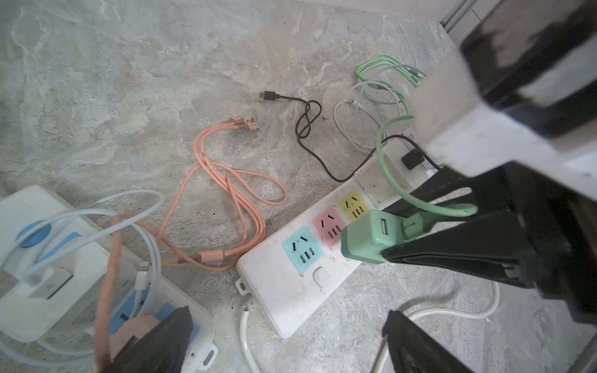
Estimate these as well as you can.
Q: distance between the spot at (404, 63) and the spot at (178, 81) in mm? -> 454 millimeters
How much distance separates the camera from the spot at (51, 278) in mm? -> 106 millimeters
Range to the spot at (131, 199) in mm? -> 212 millimeters
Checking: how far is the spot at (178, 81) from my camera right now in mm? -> 276 millimeters
